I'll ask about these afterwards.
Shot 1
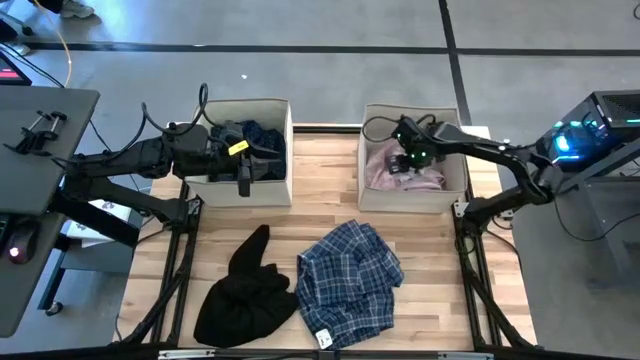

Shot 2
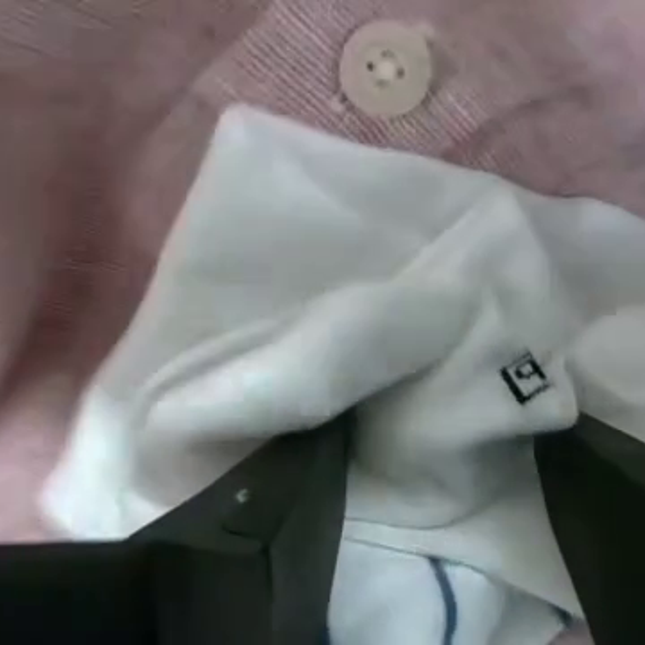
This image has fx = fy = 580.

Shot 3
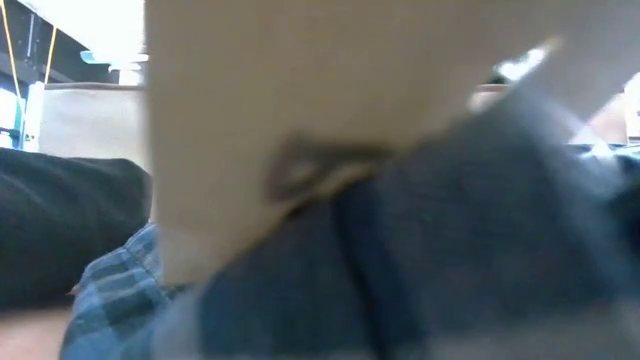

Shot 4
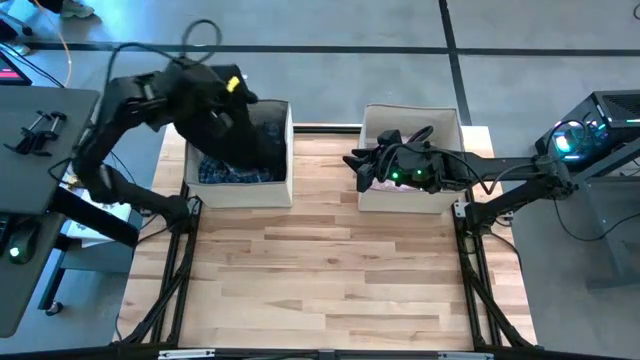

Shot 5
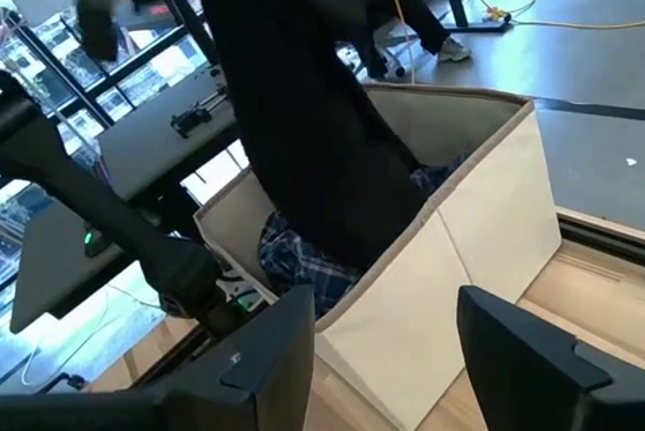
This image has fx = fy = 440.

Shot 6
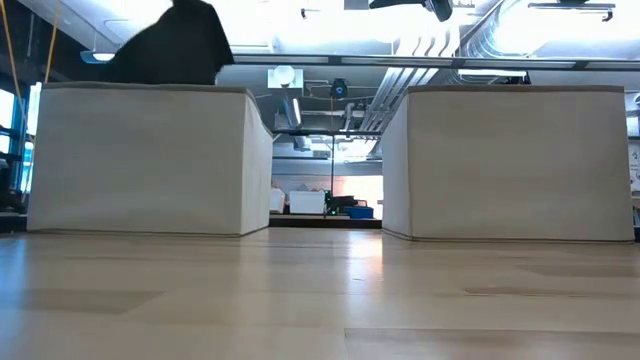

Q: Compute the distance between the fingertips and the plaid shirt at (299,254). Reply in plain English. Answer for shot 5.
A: From the end effector fingertips to the plaid shirt at (299,254) it is 0.380 meters.
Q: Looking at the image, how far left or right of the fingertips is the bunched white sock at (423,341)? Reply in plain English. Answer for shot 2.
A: Relative to the jaws, the side-to-side position of the bunched white sock at (423,341) is 0.007 meters left.
